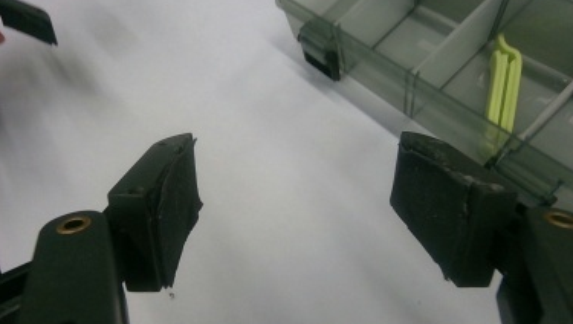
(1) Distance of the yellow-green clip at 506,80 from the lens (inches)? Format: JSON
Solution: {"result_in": 6.8}
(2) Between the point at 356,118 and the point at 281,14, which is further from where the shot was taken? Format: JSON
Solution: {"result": "point at 281,14"}
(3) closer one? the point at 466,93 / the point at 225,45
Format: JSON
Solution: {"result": "point at 466,93"}
